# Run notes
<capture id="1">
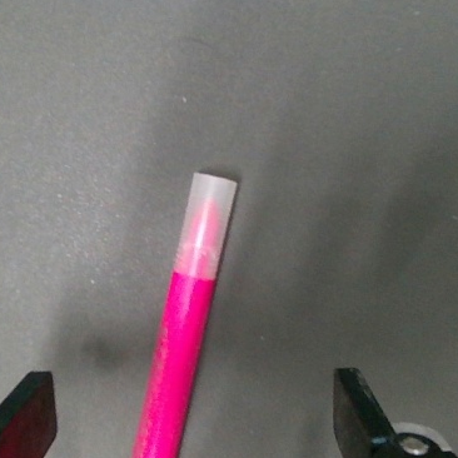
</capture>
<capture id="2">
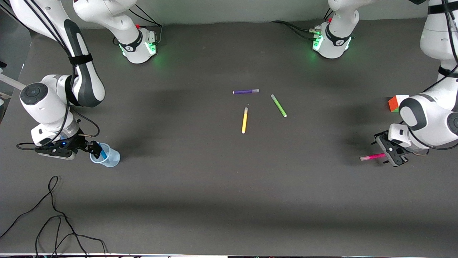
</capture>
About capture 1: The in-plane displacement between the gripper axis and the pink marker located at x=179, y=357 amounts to 0.6 centimetres to the left and 1.4 centimetres up.
